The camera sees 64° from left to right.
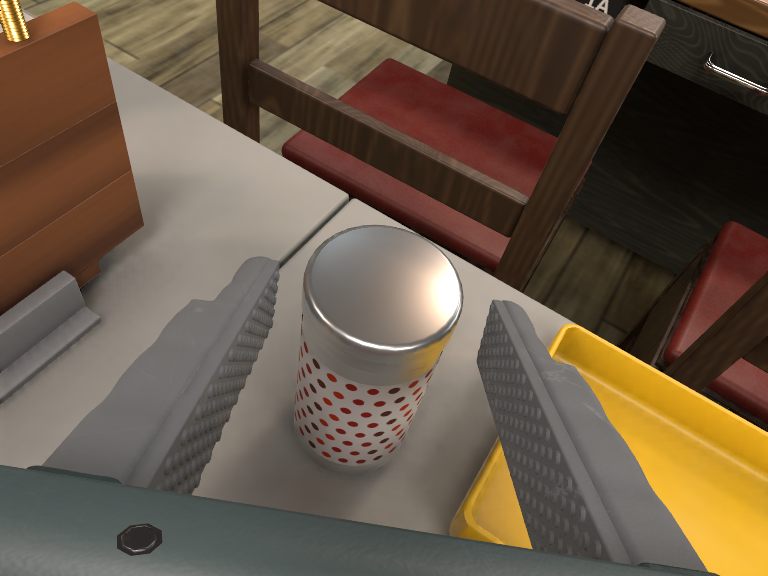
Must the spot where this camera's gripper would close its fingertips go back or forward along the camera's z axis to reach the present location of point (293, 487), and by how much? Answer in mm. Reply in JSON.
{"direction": "forward", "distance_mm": 66}

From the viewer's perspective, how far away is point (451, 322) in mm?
204

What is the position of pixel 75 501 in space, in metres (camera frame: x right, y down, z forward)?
(-0.036, 0.025, 0.071)

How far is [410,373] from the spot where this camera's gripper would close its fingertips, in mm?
24

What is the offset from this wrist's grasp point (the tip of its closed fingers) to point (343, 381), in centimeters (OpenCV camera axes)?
(-1.3, 2.4, 0.6)

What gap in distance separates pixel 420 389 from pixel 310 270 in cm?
6.3

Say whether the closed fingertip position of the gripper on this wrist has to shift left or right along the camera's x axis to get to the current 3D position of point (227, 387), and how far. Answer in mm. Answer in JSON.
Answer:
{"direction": "left", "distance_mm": 35}

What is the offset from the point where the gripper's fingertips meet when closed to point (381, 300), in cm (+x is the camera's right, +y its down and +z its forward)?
(0.0, -0.4, -0.4)

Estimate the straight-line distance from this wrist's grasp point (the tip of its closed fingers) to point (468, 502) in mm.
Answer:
98

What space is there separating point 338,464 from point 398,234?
0.112 meters

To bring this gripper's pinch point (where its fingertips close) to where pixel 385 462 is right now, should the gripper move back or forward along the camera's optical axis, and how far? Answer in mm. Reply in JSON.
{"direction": "forward", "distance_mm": 75}

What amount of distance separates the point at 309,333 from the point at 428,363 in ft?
0.140

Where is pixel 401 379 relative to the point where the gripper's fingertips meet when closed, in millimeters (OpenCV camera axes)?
(7, 23, 4)

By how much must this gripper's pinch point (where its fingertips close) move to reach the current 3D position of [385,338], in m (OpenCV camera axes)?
(0.002, 0.008, -0.013)

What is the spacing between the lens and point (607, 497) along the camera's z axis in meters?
0.109

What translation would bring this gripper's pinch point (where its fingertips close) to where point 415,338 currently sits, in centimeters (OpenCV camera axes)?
(1.1, 0.8, -1.1)

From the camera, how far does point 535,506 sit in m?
0.131

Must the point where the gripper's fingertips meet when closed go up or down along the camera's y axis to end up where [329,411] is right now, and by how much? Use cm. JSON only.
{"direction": "down", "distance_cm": 3.9}

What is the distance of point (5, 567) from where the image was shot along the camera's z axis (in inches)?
2.40

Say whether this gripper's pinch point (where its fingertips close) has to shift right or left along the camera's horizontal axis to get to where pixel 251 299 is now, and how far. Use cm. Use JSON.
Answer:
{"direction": "left", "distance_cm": 3.5}
